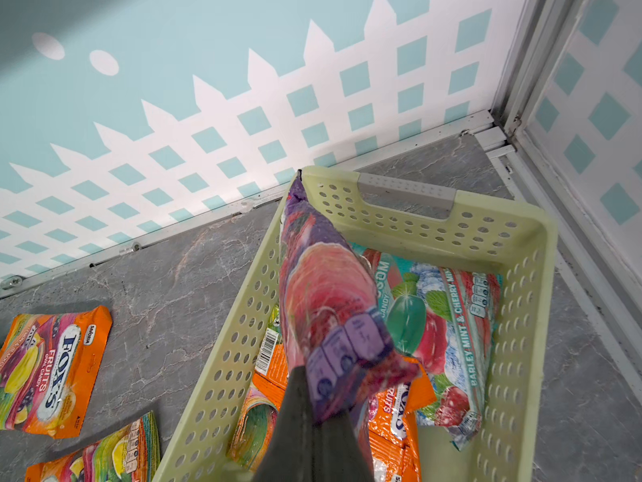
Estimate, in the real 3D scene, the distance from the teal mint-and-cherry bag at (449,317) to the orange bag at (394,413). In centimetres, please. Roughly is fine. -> 8 cm
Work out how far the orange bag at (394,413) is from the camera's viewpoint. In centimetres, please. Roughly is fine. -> 21 cm
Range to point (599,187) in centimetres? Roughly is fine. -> 28 cm
